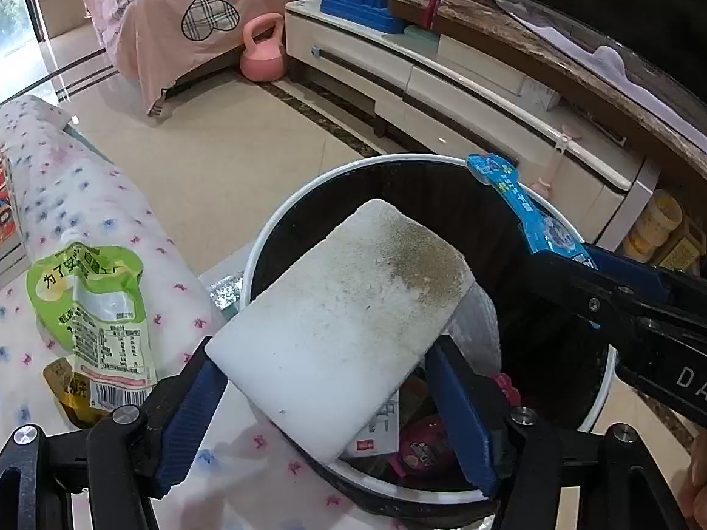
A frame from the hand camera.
If a grayscale depth render shows close things white and distant things black, which would be blacker, the pink kettlebell or the sponge?
Answer: the pink kettlebell
Held up at the same distance, which would hide a smaller area of the wall behind it, the pink kettlebell or the sponge?
Answer: the sponge
If a camera held a short fixed distance away must tile images to capture a whole object, which of the pink kettlebell or the sponge would need fewer tiles?
Answer: the sponge
Moving the pink kettlebell and the sponge only sideways so that one eclipses the other as seen from the camera, which does the eclipsing, the pink kettlebell or the sponge?
Answer: the sponge
